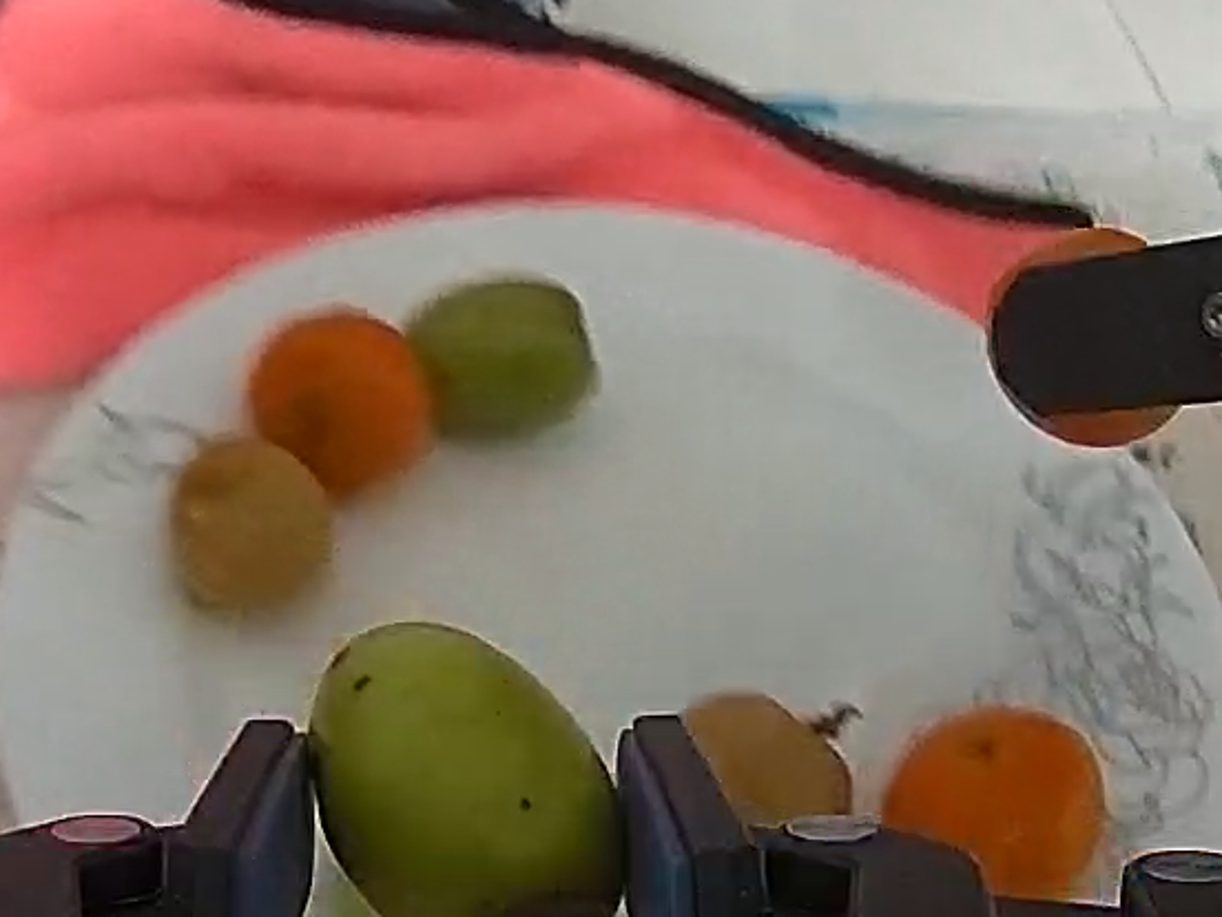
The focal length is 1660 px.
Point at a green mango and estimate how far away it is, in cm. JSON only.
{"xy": [465, 827], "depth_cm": 13.7}
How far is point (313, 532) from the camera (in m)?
0.261
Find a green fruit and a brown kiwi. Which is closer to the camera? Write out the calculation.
Green fruit: at (503, 355), depth ≈ 28.9 cm
Brown kiwi: at (249, 521), depth ≈ 25.6 cm
Depths: 25.6 < 28.9
Closer: brown kiwi
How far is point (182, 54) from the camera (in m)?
0.327
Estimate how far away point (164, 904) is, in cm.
10.6
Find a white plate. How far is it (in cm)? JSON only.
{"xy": [764, 428], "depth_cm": 31.0}
